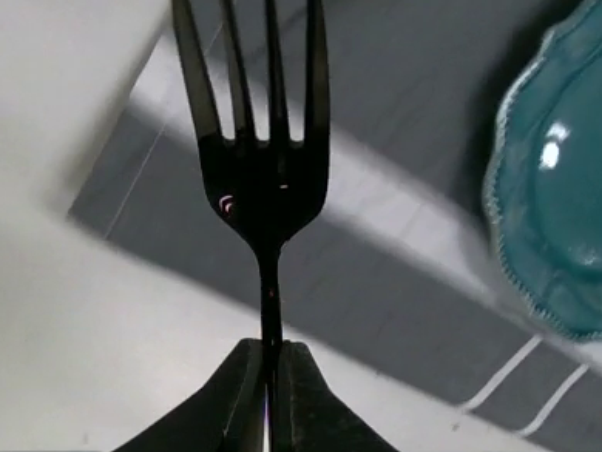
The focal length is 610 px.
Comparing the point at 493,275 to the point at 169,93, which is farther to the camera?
the point at 493,275

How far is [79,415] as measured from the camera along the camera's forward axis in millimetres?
300

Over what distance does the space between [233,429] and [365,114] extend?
0.747 ft

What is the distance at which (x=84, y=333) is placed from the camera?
290mm

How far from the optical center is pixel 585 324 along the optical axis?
13.54 inches

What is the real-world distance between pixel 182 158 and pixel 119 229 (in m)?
0.043

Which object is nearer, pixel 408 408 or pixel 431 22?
pixel 431 22

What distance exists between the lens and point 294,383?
0.355 ft

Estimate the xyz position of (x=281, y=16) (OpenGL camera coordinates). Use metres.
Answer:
(-0.009, 0.091, -0.274)

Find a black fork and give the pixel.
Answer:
[269, 192]

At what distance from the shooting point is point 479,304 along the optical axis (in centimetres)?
34.0

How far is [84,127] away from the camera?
267 millimetres

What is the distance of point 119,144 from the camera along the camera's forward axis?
26.6cm

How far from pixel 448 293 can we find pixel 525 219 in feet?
0.184

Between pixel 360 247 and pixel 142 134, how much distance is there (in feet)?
0.392

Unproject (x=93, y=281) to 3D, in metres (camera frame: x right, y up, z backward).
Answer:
(-0.099, -0.027, -0.285)

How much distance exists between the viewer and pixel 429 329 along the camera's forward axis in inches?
13.15

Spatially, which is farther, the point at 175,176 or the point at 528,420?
the point at 528,420
